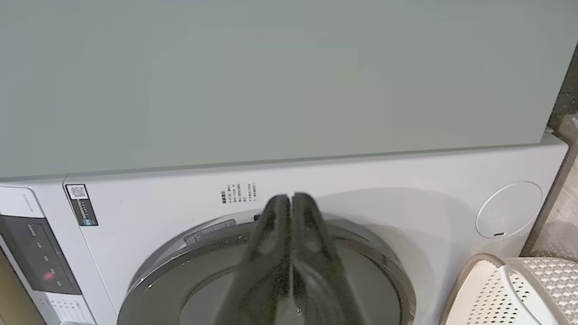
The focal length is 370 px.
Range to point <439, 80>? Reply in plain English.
Point <439, 80> sits about 43.5 centimetres away.
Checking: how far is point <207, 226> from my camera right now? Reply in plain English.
49.4 centimetres or so.
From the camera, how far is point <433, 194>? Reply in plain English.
Estimated at 52.4 centimetres.
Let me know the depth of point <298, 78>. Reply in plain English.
The camera is 40.9 centimetres from point <298, 78>.
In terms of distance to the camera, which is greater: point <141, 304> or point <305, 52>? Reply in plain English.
Point <141, 304> is more distant.
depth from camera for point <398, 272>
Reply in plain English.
Roughly 53.7 centimetres from the viewpoint.
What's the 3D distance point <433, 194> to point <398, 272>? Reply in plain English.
I'd say 12.5 centimetres.
